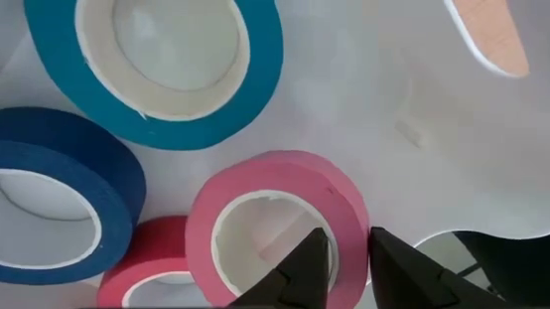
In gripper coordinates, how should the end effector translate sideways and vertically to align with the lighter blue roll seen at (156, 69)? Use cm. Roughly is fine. It's 7 cm to the left and 5 cm up.
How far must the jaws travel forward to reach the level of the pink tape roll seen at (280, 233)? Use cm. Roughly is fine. That'd be 2 cm.
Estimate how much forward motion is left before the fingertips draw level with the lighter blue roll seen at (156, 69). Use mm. 20 mm in the pointing direction.
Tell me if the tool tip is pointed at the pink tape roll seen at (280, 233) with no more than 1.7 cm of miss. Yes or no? no
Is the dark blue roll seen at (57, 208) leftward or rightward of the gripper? Left for the dark blue roll seen at (57, 208).
